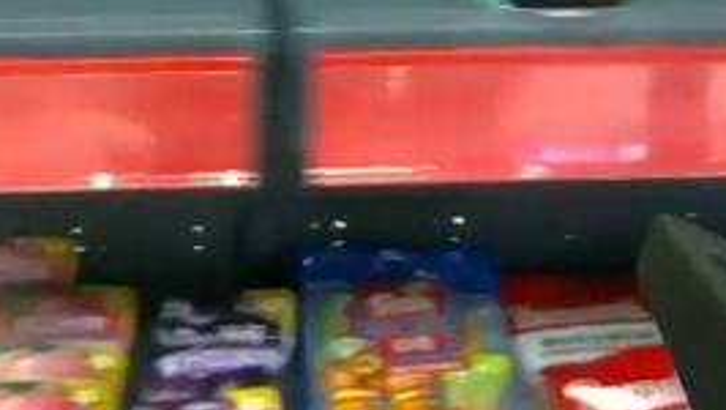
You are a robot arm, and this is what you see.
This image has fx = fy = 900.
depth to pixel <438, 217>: 74.7 centimetres
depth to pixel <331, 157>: 28.2 centimetres
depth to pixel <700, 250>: 12.6 centimetres
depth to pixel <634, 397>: 65.4 centimetres
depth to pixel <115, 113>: 26.4 centimetres
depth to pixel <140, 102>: 26.5 centimetres
